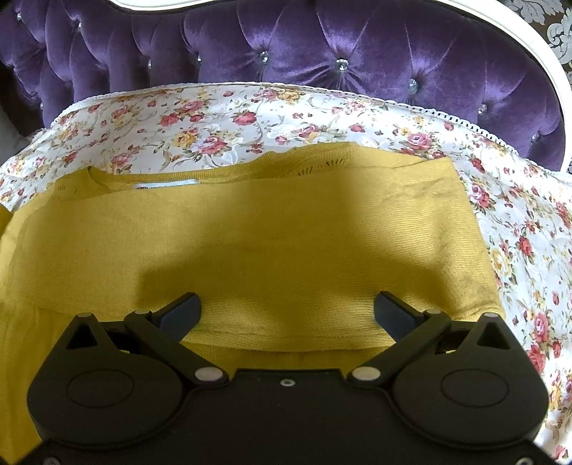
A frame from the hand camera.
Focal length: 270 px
Q1. Estimate how far from the lens pixel (x=331, y=176) is.
A1. 0.20 meters

Q2. How far is pixel (x=361, y=174) away from pixel (x=299, y=162)?
A2. 0.05 meters

Q3. Verify: pixel (x=361, y=174) has smaller depth from the camera than pixel (x=315, y=136). Return a boolean.
A3. True

